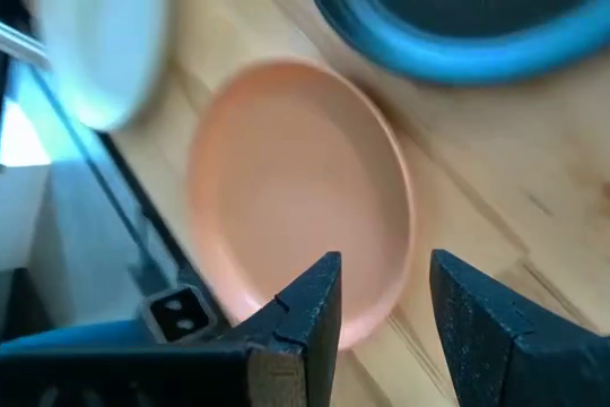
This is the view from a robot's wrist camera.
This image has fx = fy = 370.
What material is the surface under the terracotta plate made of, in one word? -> Wood
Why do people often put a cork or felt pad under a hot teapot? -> To protect the surface from heat
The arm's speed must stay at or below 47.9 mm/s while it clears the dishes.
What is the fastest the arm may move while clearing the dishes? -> The arm may move no faster than 47.9 mm/s.
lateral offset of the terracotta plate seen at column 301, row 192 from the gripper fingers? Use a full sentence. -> Laterally, the terracotta plate seen at column 301, row 192 lies away from the gripper tips by 4.4cm to the left.
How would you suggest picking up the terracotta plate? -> Grip it gently by the rim and keep it level as you lift it.
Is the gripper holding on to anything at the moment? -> No, its jaws are open and nothing is between them except empty space.
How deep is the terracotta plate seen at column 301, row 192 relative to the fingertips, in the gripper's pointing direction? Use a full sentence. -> The axial distance from the jaws to the terracotta plate seen at column 301, row 192 is 13.9cm.
